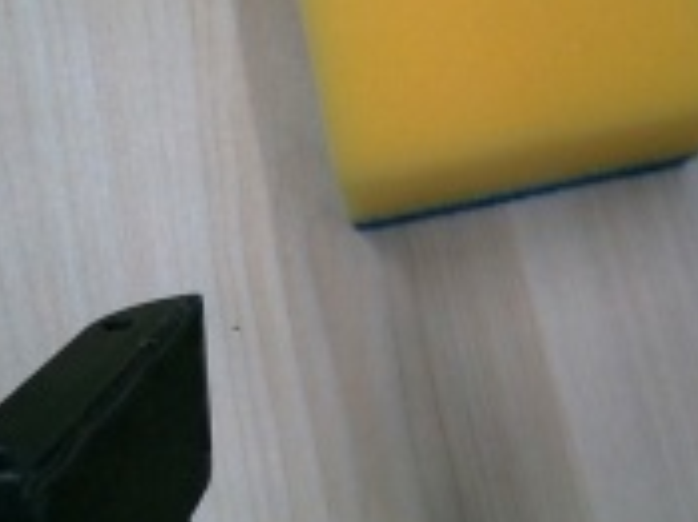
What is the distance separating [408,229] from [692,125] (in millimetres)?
57

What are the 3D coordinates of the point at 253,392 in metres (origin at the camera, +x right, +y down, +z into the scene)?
(-0.018, 0.025, 0.167)

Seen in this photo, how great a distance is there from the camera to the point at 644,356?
0.533 ft

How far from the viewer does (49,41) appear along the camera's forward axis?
0.184m

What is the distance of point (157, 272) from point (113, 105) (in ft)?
0.117

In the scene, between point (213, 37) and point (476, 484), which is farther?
point (213, 37)

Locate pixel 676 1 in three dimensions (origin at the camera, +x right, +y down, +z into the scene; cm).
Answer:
(5.4, -4.3, 13.9)

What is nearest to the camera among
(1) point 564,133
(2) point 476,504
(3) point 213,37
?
(1) point 564,133

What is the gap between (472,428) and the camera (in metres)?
0.163

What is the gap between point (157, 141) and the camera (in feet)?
0.584

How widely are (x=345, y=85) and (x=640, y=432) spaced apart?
0.085m

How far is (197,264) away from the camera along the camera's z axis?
6.79 inches

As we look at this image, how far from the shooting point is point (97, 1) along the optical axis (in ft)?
0.605

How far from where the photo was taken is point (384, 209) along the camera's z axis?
0.153 metres

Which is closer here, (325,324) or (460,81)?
(460,81)

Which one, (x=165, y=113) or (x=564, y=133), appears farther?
(x=165, y=113)

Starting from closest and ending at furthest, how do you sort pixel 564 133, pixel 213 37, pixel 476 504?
pixel 564 133 < pixel 476 504 < pixel 213 37

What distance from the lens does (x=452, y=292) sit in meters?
0.168

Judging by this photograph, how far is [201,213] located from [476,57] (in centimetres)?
6.5

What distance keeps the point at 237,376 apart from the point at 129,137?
2.07 inches

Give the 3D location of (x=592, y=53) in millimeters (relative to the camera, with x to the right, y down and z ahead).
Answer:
(40, -34, 139)

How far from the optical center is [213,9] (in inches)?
7.17

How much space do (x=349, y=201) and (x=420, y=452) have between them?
50 mm
